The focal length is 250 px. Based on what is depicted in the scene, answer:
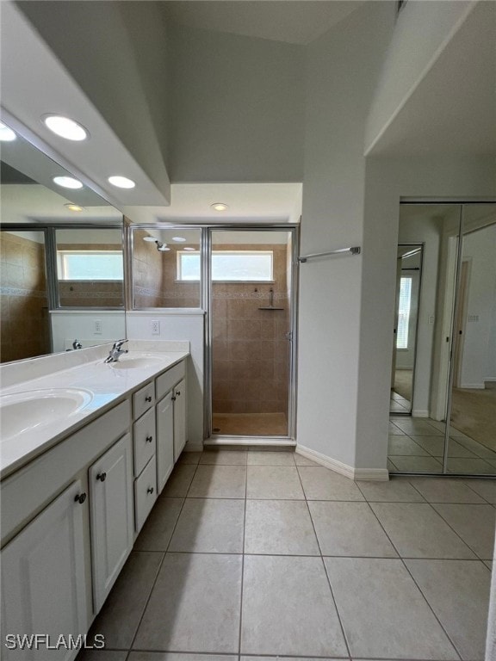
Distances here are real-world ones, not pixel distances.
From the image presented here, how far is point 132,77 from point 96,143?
43 centimetres

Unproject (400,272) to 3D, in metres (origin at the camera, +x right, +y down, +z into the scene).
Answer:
(1.19, -0.45, 1.98)

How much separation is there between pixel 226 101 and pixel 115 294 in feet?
5.88

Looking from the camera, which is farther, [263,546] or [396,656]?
[263,546]

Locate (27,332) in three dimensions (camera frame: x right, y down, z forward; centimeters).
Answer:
(-112, 1, 130)

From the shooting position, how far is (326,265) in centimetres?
201

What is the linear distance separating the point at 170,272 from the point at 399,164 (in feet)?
6.99

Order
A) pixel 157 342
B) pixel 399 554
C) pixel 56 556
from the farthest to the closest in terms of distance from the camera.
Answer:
pixel 157 342 → pixel 399 554 → pixel 56 556

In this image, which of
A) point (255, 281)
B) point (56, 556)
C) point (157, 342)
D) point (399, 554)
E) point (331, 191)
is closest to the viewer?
point (56, 556)

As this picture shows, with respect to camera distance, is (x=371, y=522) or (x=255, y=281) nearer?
(x=371, y=522)

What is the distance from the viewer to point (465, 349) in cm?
205

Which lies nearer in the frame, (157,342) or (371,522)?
(371,522)

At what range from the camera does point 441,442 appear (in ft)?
6.91

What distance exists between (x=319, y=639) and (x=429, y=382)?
6.21 feet

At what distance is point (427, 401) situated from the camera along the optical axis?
86.2 inches

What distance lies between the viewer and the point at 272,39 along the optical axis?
1944 millimetres

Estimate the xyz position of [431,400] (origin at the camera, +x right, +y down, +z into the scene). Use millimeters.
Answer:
(1566, 598, 2166)

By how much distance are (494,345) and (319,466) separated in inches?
69.3

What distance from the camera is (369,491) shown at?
1828 millimetres

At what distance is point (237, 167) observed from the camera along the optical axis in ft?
6.71

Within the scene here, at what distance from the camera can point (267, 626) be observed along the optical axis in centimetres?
104

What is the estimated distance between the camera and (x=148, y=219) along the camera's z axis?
258 centimetres

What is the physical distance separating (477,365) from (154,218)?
3.27 metres
